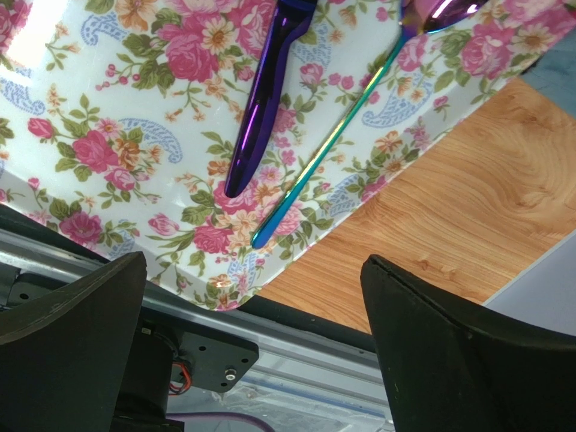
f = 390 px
**Question:** Please determine how far apart the glossy purple handle at pixel (263, 99) and the floral tray at pixel (54, 108) are.
Options: 21.9 cm | 11.3 cm
**Answer:** 11.3 cm

**Question:** how far away is the glossy purple handle at pixel (263, 99) from the camera in this shot
Options: 89.0 cm | 20.4 cm | 42.6 cm
**Answer:** 20.4 cm

**Question:** What's the distance between the thin iridescent teal handle at pixel (329, 144) and point (42, 346)?
Options: 26.9 cm | 39.5 cm | 18.3 cm | 57.9 cm
**Answer:** 18.3 cm

**Question:** Need the farther of point (158, 372) and the floral tray at pixel (54, 108) from the camera.
Options: point (158, 372) | the floral tray at pixel (54, 108)
**Answer:** point (158, 372)

